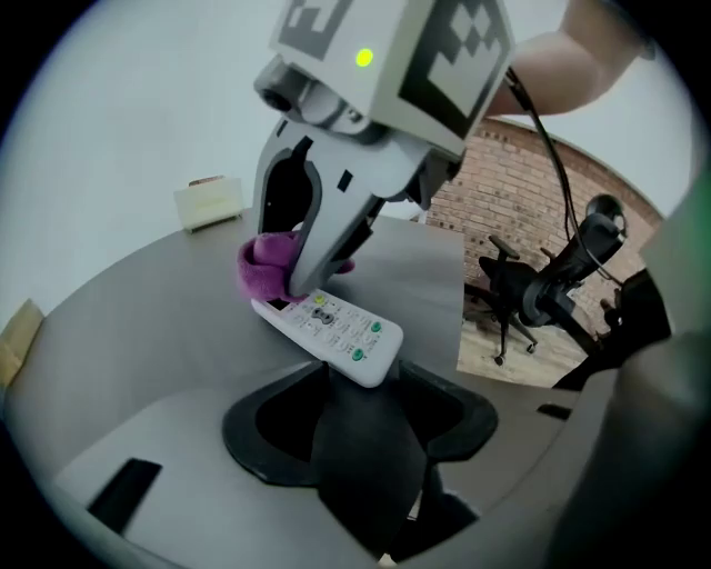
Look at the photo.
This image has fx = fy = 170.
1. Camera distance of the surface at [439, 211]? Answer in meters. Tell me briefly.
In this image, the depth of the surface at [439, 211] is roughly 1.190 meters.
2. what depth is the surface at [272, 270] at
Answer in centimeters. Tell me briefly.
The range from the camera to the surface at [272, 270] is 12.0 centimeters.
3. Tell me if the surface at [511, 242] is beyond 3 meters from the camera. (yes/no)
no
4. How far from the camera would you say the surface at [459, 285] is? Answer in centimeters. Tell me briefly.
The distance from the camera to the surface at [459, 285] is 21.1 centimeters.
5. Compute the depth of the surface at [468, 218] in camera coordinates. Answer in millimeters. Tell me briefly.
The estimated depth of the surface at [468, 218] from the camera is 1127 millimeters.
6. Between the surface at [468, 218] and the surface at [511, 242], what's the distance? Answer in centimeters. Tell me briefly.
From the surface at [468, 218] to the surface at [511, 242] it is 42.5 centimeters.
